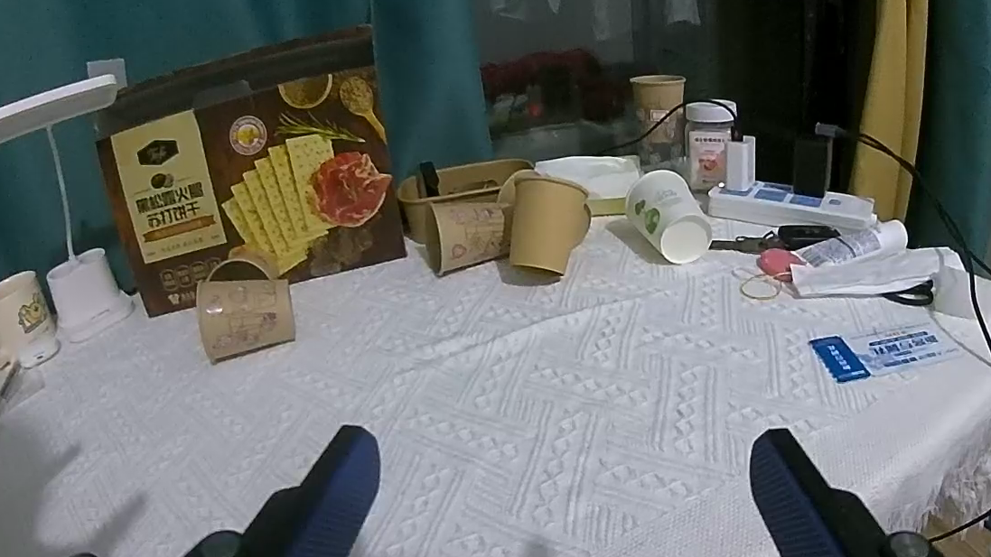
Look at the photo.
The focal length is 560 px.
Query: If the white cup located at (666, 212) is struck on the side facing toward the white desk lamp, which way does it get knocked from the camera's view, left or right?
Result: right
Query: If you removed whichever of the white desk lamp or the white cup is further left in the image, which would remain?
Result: the white cup
